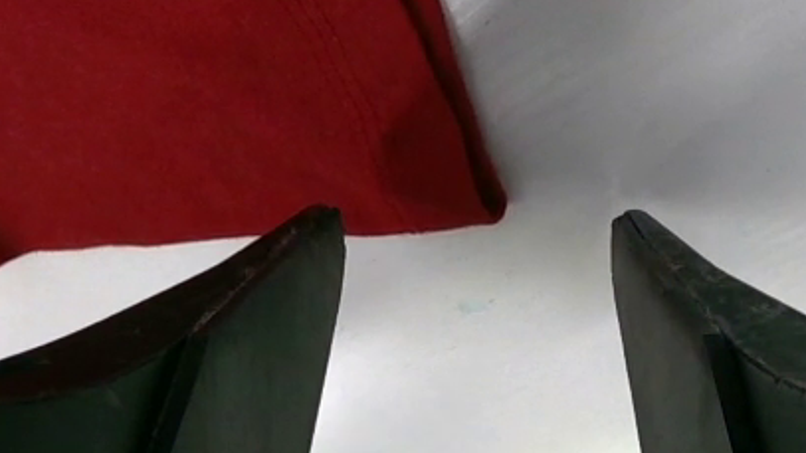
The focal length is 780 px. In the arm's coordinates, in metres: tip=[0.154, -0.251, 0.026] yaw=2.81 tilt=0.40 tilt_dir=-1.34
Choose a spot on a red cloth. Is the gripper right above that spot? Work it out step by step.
Red cloth: pixel (155, 24)
Where the gripper would land: (488, 179)
Error right in the image ≈ -0.068 m
Error up in the image ≈ 0.029 m
Image right, in the arm's axes = (cos(yaw), sin(yaw)) = (cos(2.81), sin(2.81)) = (-0.946, 0.326)
Image up, in the arm's axes = (-sin(yaw), cos(yaw)) = (-0.326, -0.946)
Move = error right * image right + error up * image up = -0.068 * (-0.946, 0.326) + 0.029 * (-0.326, -0.946) = (0.055, -0.050) m
Goal = tip + move = (0.154, -0.251) + (0.055, -0.050) = (0.209, -0.301) m
Length of the move = sqrt(0.055^2 + (-0.050)^2) = 0.074 m
Lined up (within 0.02 m)? 0.074 >= 0.02, so no
